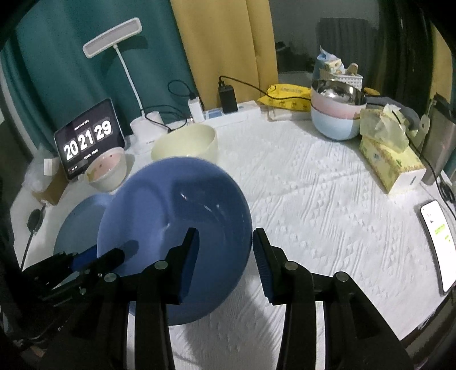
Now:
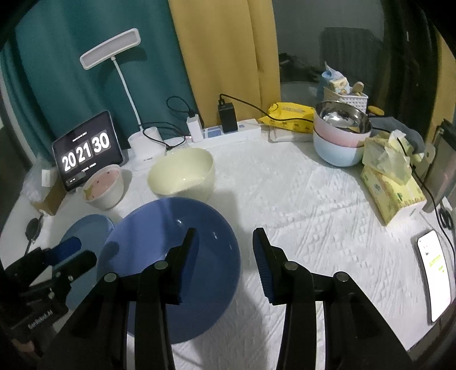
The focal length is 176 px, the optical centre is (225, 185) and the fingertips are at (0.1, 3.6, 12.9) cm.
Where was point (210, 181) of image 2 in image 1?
[212, 154]
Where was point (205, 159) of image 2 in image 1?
[206, 134]
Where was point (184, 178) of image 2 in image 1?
[186, 154]
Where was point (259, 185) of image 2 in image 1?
[261, 158]
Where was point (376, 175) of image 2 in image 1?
[375, 145]
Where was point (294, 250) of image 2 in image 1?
[299, 214]
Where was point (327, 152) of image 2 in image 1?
[326, 126]
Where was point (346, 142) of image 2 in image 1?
[343, 113]
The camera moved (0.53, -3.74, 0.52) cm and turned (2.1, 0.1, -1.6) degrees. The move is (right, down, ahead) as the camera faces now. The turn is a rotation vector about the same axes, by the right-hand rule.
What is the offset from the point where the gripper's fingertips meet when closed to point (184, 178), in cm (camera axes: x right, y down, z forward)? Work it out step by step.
Match in image 1: (186, 154)
Lens distortion: small
Corrected for the turn = (186, 154) rotated by (-2.1, -0.1, 1.6) degrees = (187, 160)
Parallax in y = 160 - 178 = -18 px
Pixels from centre = 160 - 185 = -25 px
Depth = (focal length * move down - pixels from centre * move ahead) / parallax = (176 * (-3.74) - (-25) * 0.52) / (-18) = (-658.24 - (-13)) / (-18) = -645.24 / (-18) = 35.8 cm
Right of the camera: about -8.6 cm
Down from the camera: about -1.6 cm
From the fingertips = (right, down, depth) - fingertips = (-8.6, -1.6, 35.8) - (0.1, 3.6, 12.9) = (-8.7, -5.2, 22.9) cm
Between the fingers? no
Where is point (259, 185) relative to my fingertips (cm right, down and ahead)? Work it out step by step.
Match in image 1: (261, 158)
Lens distortion: too large to triangulate
Estimated depth: about 31.4 cm
Right of the camera = (x - centre x) * depth / focal length = (259 - 225) * 31.4 / 176 = 6.1 cm
Down from the camera = (y - centre y) * depth / focal length = (185 - 185) * 31.4 / 176 = 0.0 cm
From the fingertips = (right, down, depth) - fingertips = (6.1, 0.0, 31.4) - (0.1, 3.6, 12.9) = (6.0, -3.6, 18.5) cm
Between the fingers? no
